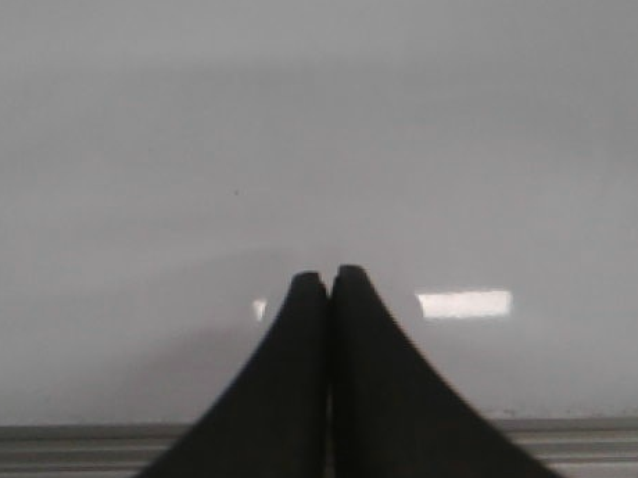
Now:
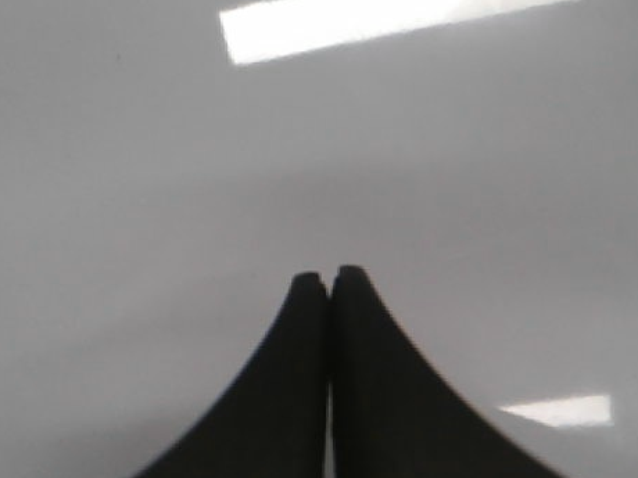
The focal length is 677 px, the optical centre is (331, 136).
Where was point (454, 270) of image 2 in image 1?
[414, 118]
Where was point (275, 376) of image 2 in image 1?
on the gripper
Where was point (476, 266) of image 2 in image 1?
[438, 115]
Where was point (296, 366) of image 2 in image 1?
on the gripper
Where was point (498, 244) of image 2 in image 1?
[465, 94]
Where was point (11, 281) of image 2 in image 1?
out of view
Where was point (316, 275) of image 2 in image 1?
on the gripper
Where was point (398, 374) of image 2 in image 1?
on the gripper
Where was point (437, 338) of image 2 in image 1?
[389, 187]
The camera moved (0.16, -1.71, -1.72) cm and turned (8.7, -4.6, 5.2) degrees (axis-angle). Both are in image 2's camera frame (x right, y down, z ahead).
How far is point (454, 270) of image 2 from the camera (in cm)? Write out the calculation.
In image 1: (414, 118)
Lens distortion: small
Without the rotation = (414, 118) rotated by (-8.7, 4.6, -5.2) degrees = (473, 211)
Disparity in y = 211 − 270 = -59 px
Pixels from centre = 211 − 136 = 75 px
Depth = (focal length × move down − pixels from centre × move ahead) ÷ disparity = (677 × (-1.71) − 75 × (-1.72)) ÷ (-59) = (-1157.67 − (-129)) ÷ (-59) = -1028.67 ÷ (-59) = 17.4 cm
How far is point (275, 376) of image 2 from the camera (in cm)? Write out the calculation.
In image 1: it moves with the camera, so can't triangulate
Depth ≈ 8.1 cm
